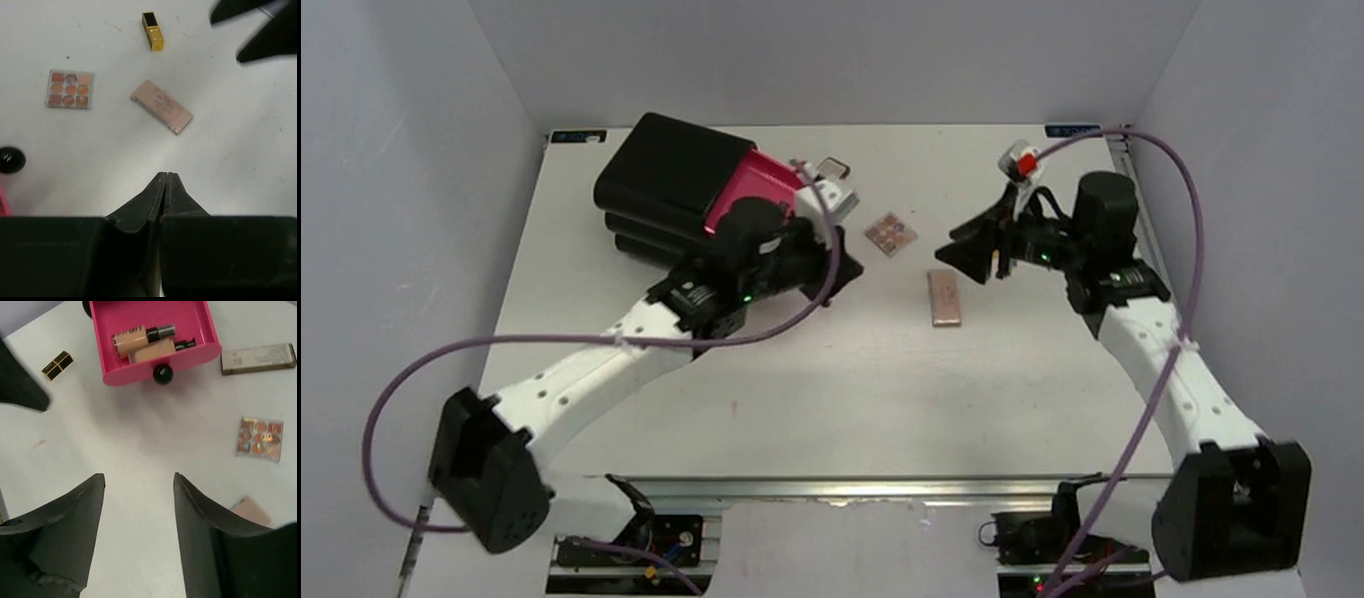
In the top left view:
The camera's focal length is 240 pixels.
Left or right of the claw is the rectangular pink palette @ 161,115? Should be left.
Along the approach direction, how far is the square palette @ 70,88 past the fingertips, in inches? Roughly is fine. Roughly 10 in ahead of the tips.
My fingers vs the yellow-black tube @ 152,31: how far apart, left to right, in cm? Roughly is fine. 4 cm to the left.
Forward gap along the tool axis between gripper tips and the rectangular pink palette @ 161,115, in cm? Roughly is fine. About 22 cm, forward only.
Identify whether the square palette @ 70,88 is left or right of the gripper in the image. Left, judging by the image.
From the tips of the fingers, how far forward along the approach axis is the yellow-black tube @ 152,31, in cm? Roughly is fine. Roughly 37 cm ahead of the tips.
